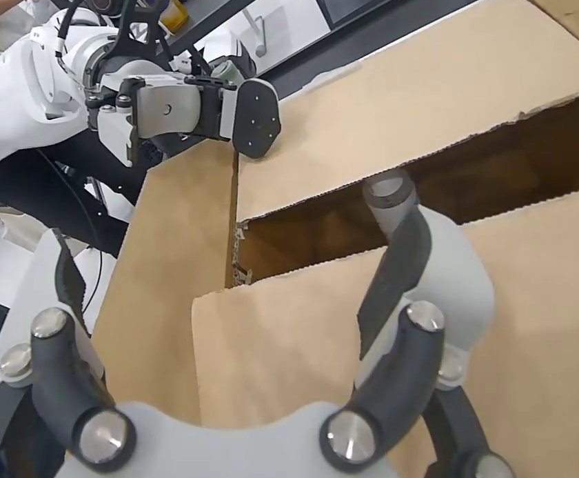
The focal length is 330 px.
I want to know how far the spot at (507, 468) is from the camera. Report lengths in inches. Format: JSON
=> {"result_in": 2.9}
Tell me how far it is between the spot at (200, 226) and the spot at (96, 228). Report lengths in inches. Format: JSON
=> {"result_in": 29.5}
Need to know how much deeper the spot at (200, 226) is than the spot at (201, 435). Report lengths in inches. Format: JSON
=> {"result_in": 7.6}
